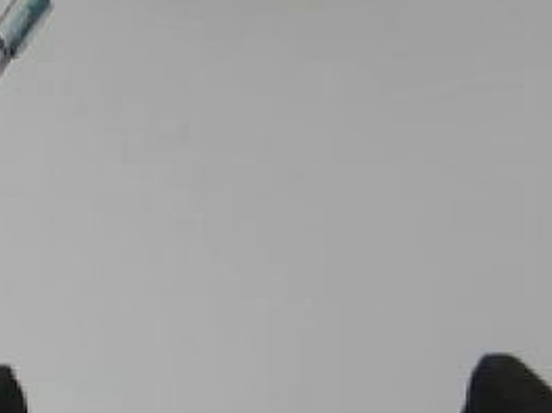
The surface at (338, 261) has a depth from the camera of forty-one centimetres.
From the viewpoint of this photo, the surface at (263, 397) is thirty-seven centimetres away.
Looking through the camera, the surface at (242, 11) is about fifty centimetres away.
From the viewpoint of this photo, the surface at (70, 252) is forty-one centimetres away.
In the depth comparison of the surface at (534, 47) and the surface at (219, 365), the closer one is the surface at (219, 365).
